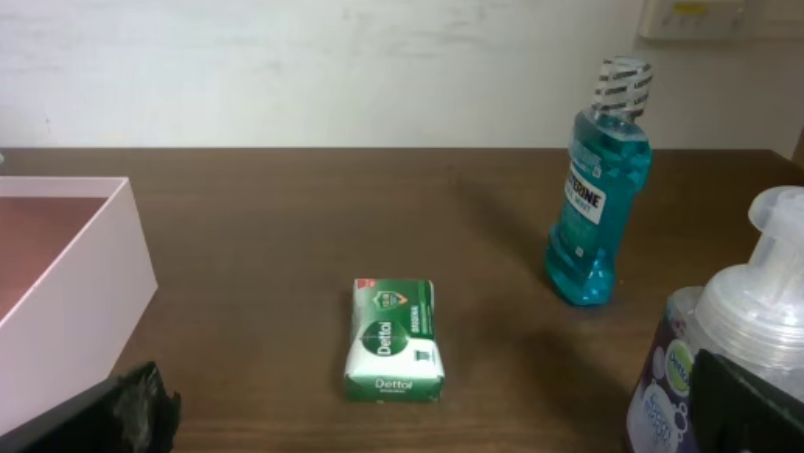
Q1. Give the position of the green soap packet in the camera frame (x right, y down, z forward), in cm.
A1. (-0.8, 9.6, 28.4)

